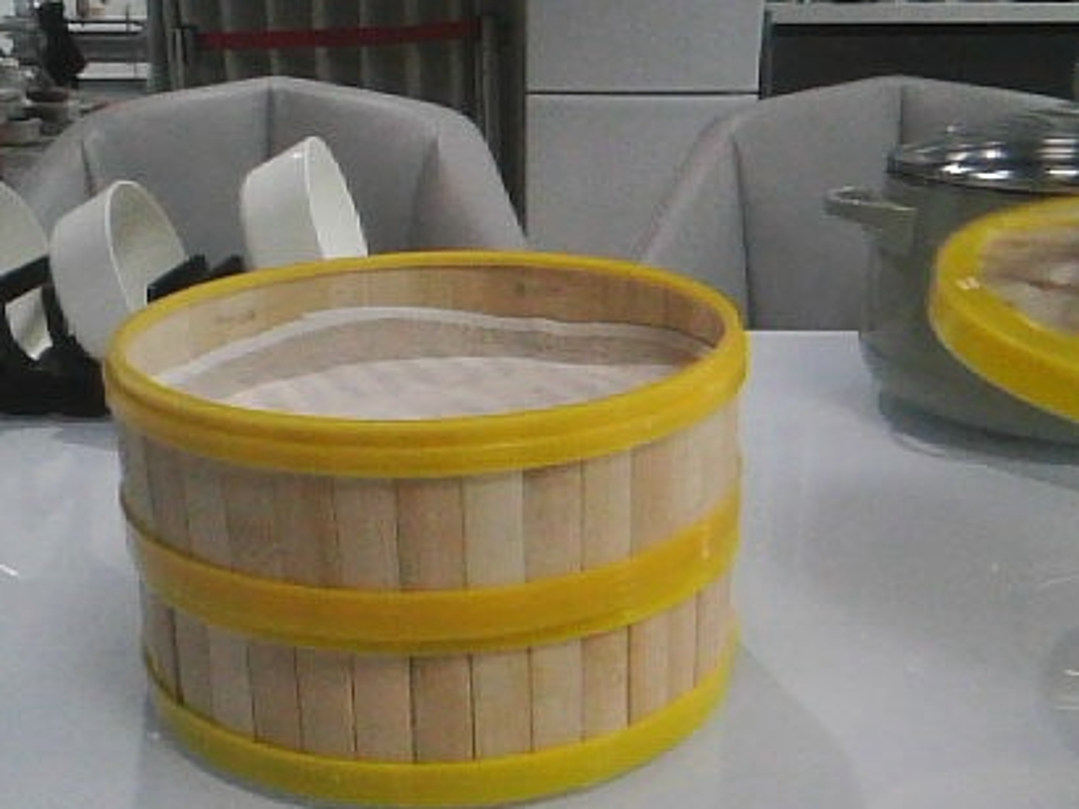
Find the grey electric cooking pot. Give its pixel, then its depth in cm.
(907, 350), 71.6 cm
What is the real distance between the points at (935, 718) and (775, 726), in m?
0.058
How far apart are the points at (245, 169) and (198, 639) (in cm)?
80.1
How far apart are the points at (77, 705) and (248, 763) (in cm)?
9.7
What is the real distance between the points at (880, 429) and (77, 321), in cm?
46.9
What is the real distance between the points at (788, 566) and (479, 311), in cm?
17.6
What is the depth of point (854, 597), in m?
0.546
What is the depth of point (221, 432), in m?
0.364
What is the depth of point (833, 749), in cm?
44.0
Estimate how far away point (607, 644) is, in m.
0.398
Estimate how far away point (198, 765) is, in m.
0.427
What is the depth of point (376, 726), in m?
0.391
